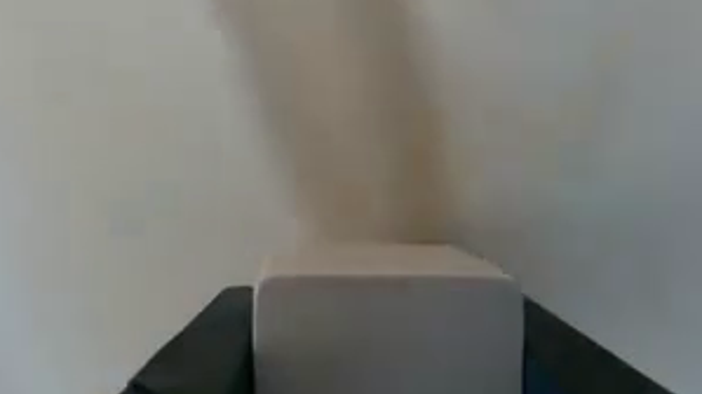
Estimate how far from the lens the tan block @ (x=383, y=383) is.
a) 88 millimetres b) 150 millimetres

a)

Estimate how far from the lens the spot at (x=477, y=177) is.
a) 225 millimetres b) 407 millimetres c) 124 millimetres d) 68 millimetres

c)

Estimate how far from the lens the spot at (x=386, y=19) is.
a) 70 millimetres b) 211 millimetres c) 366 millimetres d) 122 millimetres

d)

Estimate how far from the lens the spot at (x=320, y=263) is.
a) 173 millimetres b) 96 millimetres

b)

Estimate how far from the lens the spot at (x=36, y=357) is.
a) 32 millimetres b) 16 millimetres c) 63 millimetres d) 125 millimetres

d)

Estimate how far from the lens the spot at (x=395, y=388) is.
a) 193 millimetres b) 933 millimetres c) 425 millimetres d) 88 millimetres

d)

